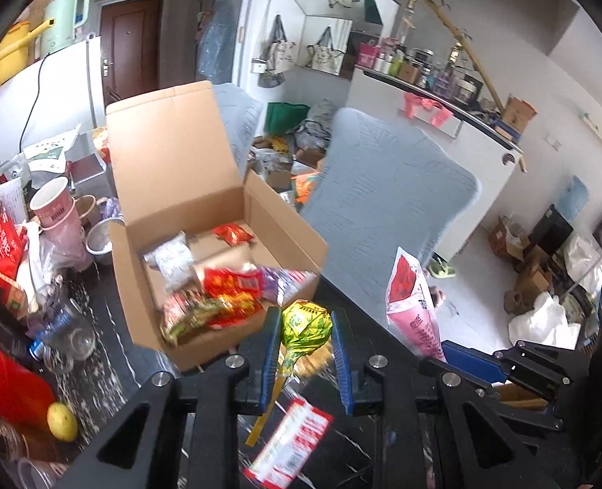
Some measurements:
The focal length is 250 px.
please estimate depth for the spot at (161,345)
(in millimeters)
235 millimeters
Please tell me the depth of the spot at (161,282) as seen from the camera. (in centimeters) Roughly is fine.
37 centimeters
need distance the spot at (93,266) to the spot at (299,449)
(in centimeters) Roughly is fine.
48 centimeters
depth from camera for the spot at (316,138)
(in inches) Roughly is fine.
73 inches
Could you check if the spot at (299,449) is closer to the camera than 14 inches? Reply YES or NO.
YES
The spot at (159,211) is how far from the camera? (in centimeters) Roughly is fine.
36 centimeters
